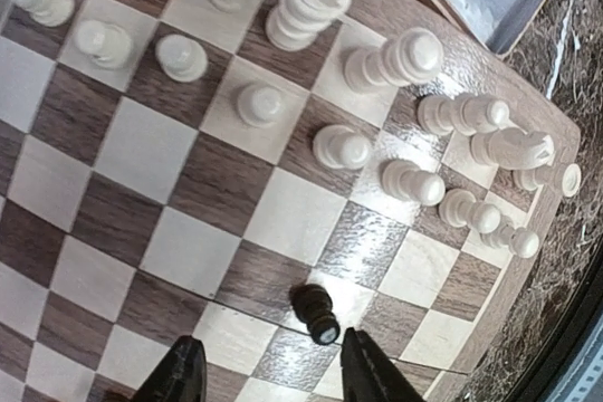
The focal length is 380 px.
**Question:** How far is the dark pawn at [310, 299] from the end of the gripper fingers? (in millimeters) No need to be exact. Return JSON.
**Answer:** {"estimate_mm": 45}

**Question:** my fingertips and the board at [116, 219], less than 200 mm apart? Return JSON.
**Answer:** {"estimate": true}

